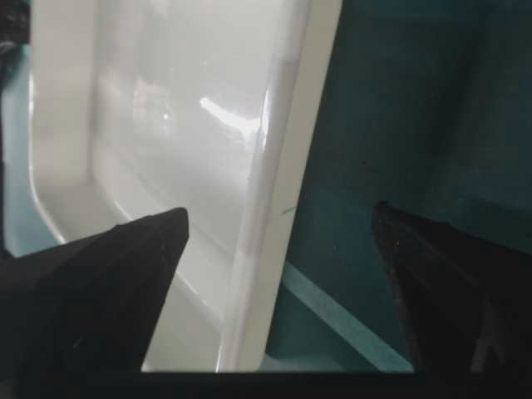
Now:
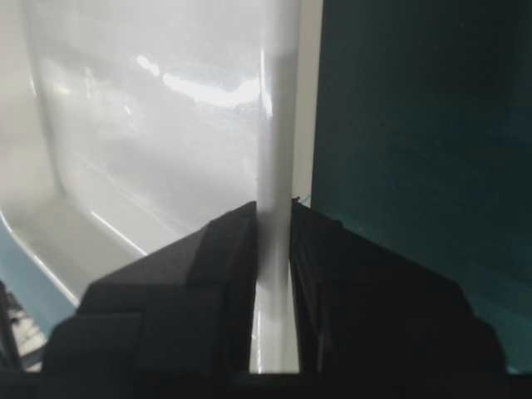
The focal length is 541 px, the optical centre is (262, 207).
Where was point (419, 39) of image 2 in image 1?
[390, 100]
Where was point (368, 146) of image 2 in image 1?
[342, 178]
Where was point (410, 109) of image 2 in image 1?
[376, 152]
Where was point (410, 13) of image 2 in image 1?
[386, 79]
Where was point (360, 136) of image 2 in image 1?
[337, 169]
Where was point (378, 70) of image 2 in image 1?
[358, 118]
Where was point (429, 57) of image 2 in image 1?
[395, 115]
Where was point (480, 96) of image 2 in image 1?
[426, 151]
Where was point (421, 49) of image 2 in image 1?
[390, 108]
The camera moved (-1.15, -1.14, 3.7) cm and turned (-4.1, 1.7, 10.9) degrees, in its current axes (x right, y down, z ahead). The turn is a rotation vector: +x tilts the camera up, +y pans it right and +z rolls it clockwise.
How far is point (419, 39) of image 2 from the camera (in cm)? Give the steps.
Same point in image 1: (390, 100)
Lens distortion: small
Corrected for the turn = (390, 100) rotated by (4.1, -1.7, -10.9) degrees = (349, 39)
Disparity in x = 349 − 419 = -70 px
Pixels from centre = 349 − 262 = 87 px
Depth = (focal length × move right − pixels from centre × move ahead) / disparity = (541 × (-1.15) − 87 × 3.7) / (-70) = (-622.15 − 321.9) / (-70) = -944.05 / (-70) = 13.5 cm
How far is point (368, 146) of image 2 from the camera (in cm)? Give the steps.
Same point in image 1: (342, 178)
Lens distortion: small
Corrected for the turn = (342, 178) rotated by (4.1, -1.7, -10.9) degrees = (316, 126)
Disparity in x = 316 − 368 = -52 px
Pixels from centre = 316 − 262 = 54 px
Depth = (focal length × move right − pixels from centre × move ahead) / disparity = (541 × (-1.15) − 54 × 3.7) / (-52) = (-622.15 − 199.8) / (-52) = -821.95 / (-52) = 15.8 cm
